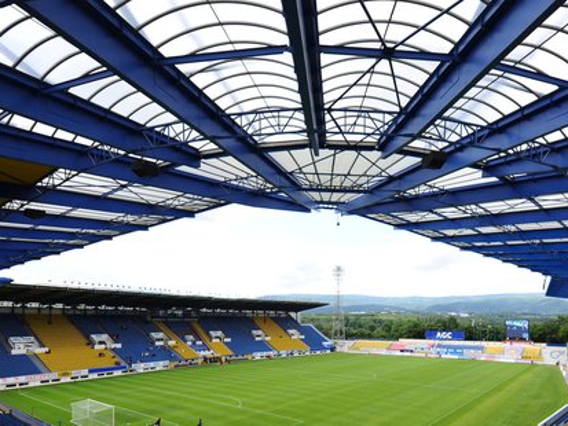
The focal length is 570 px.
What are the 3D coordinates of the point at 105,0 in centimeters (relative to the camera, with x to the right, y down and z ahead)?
(-335, -401, 1101)

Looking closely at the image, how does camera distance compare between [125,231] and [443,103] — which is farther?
[125,231]

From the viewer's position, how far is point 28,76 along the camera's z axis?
13.8 metres

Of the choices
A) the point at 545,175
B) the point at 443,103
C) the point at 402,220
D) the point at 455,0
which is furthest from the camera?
the point at 402,220

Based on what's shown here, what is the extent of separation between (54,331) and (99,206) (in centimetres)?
4097

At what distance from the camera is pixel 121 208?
28.9m

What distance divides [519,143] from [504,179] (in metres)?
7.31

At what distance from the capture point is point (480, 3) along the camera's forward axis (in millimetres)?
10790

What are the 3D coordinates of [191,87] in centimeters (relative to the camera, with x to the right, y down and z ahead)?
(-252, -348, 1594)

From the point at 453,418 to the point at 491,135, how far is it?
2419 cm

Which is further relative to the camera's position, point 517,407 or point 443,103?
point 517,407

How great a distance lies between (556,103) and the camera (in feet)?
47.9

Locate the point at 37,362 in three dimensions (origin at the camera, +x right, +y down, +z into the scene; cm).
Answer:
(-2341, 1428, 5634)

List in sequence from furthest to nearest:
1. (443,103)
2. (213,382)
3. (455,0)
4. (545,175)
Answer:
(213,382) > (545,175) > (443,103) > (455,0)

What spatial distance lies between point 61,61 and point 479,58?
9.37m

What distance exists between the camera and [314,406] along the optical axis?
41486 millimetres

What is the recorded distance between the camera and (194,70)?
15.0 metres

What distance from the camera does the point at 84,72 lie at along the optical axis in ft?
46.8

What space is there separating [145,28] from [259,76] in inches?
170

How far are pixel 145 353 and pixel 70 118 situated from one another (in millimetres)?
53761

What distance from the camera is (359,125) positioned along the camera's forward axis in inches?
767

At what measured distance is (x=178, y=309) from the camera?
259 ft

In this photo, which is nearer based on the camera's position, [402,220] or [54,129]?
[54,129]
